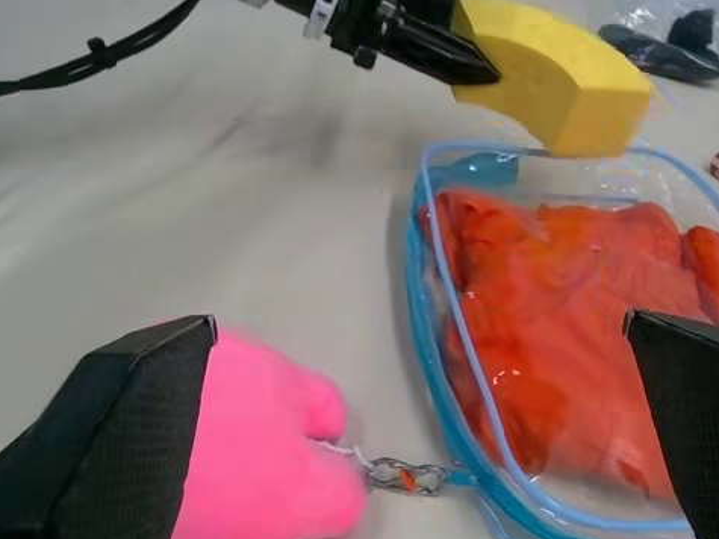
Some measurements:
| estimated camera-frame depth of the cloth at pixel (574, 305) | 0.27 metres |
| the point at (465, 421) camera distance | 0.23 metres |
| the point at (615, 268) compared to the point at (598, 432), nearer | the point at (598, 432) |
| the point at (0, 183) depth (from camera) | 0.36 metres |
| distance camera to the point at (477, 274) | 0.28 metres |
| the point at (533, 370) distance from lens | 0.24 metres |
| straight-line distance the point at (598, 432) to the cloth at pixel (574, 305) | 0.07 metres |
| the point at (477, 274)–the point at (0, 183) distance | 0.28 metres |
